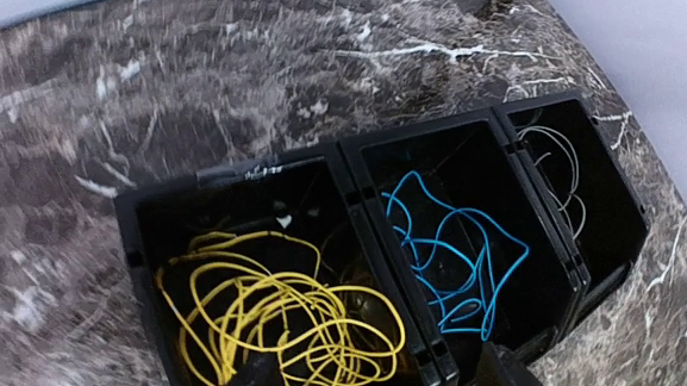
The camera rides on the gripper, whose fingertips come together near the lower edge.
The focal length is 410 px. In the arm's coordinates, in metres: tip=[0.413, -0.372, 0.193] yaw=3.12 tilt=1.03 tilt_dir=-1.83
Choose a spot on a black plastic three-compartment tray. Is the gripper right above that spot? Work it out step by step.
Black plastic three-compartment tray: at (472, 159)
Where the gripper would land: (284, 377)
Offset right in the picture ~ 0.116 m
Offset up in the picture ~ 0.148 m
Picture right, in the arm's axes = (cos(yaw), sin(yaw)) = (cos(3.12), sin(3.12)) = (-1.000, 0.022)
Picture up, in the arm's axes = (-sin(yaw), cos(yaw)) = (-0.022, -1.000)
Move = offset right * picture right + offset up * picture up = 0.116 * (-1.000, 0.022) + 0.148 * (-0.022, -1.000) = (-0.119, -0.145) m
Goal = tip + move = (0.413, -0.372) + (-0.119, -0.145) = (0.294, -0.517) m
Length of the move = sqrt((-0.119)**2 + (-0.145)**2) = 0.188 m
Lined up (within 0.02 m)? 0.188 >= 0.02, so no
